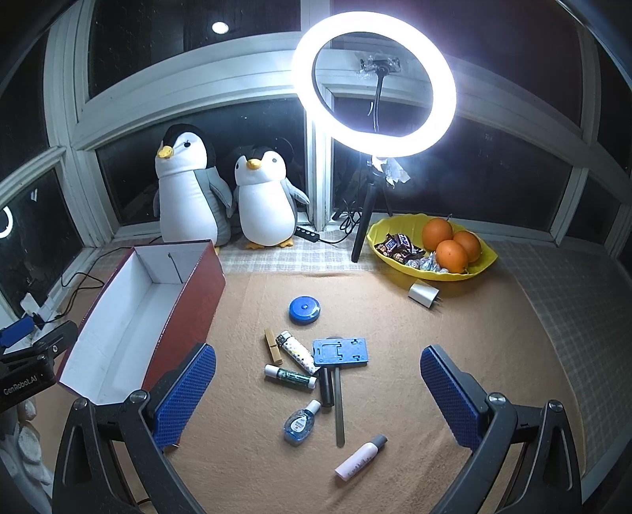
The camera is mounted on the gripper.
Looking through the camera, the spot at column 211, row 341 is about 0.35 meters away.
In this image, the depth of the spot at column 179, row 227 is roughly 0.45 meters.
The camera sees the spot at column 170, row 342 at a depth of 0.25 meters.
